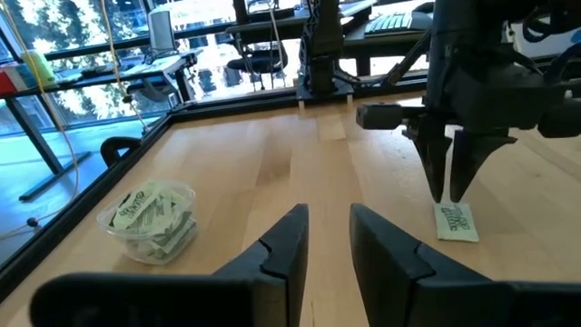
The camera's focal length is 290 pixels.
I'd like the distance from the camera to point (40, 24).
2829 millimeters.
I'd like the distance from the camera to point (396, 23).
977 millimeters.
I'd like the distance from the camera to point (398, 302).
62 millimeters.
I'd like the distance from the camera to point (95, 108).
3247 millimeters.
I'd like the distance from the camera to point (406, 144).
462 millimeters.
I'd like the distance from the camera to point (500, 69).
225 millimeters.
